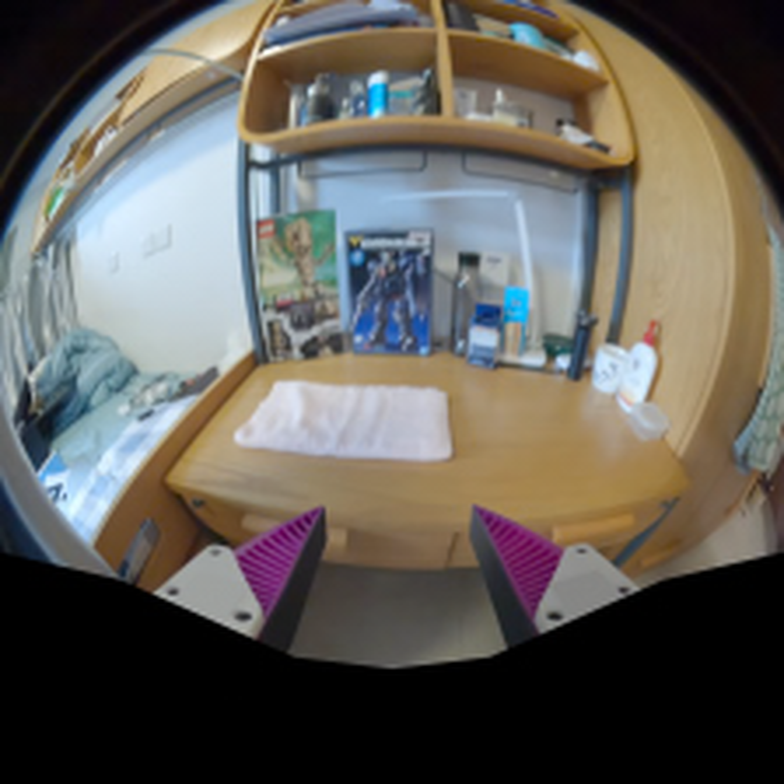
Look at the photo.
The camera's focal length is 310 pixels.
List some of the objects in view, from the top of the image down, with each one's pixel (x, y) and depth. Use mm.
1. blue robot model box: [390, 271], 643 mm
2. clear plastic bottle: [467, 285], 665 mm
3. blue box: [516, 299], 635 mm
4. black cylindrical bottle: [582, 327], 570 mm
5. blue box: [484, 327], 647 mm
6. white desk lamp: [533, 355], 708 mm
7. white cup: [610, 358], 550 mm
8. white towel: [299, 418], 511 mm

